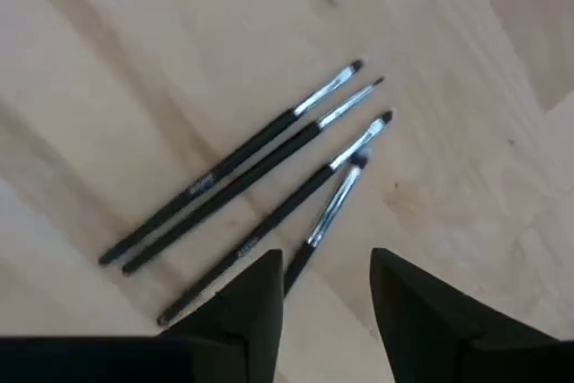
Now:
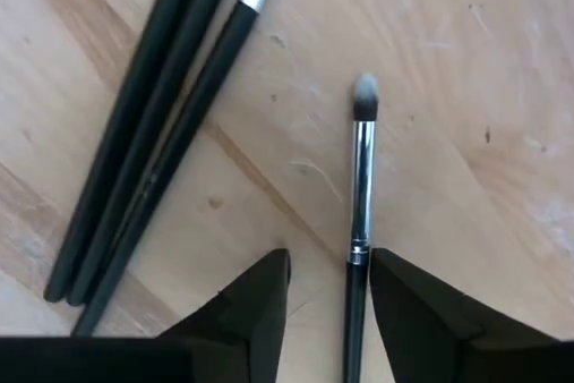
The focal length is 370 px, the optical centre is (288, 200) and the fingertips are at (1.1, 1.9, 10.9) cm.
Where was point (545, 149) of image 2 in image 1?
[431, 193]
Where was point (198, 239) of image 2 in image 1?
[213, 239]
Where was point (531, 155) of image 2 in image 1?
[423, 196]
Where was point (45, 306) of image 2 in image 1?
[99, 270]
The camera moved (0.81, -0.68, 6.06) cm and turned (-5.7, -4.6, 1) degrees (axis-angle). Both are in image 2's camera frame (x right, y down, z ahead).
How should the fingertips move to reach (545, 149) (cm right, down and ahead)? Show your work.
Same point in image 1: (431, 193)
Lens distortion: small
With the camera's turn undone = (431, 193) rotated by (5.7, 4.6, -1) degrees = (467, 152)
Disparity in x = 467 − 545 = -78 px
Pixels from centre = 467 − 288 = 179 px
Depth = (focal length × move right − pixels from centre × move ahead) / disparity = (370 × 0.81 − 179 × 6.06) / (-78) = (299.7 − 1084.74) / (-78) = -785.04 / (-78) = 10.1 cm
Right of the camera = (x − centre x) × depth / focal length = (545 − 288) × 10.1 / 370 = 7.0 cm
Down from the camera = (y − centre y) × depth / focal length = (149 − 200) × 10.1 / 370 = -1.4 cm
Offset = (right, down, depth) − fingertips = (7.0, -1.4, 10.1) − (1.1, 1.9, 10.9) = (5.9, -3.3, -0.8) cm
Would closing now pinch that exact spot? no
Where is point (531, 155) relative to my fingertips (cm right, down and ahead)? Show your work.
Same point in image 1: (423, 196)
Lens distortion: small
With the camera's turn undone = (423, 196) rotated by (5.7, 4.6, -1) degrees = (458, 156)
Disparity in x = 458 − 531 = -73 px
Pixels from centre = 458 − 288 = 170 px
Depth = (focal length × move right − pixels from centre × move ahead) / disparity = (370 × 0.81 − 170 × 6.06) / (-73) = (299.7 − 1030.2) / (-73) = -730.5 / (-73) = 10.0 cm
Right of the camera = (x − centre x) × depth / focal length = (531 − 288) × 10.0 / 370 = 6.6 cm
Down from the camera = (y − centre y) × depth / focal length = (155 − 200) × 10.0 / 370 = -1.2 cm
Offset = (right, down, depth) − fingertips = (6.6, -1.2, 10.0) − (1.1, 1.9, 10.9) = (5.5, -3.1, -0.9) cm
Would closing now pinch that exact spot? no
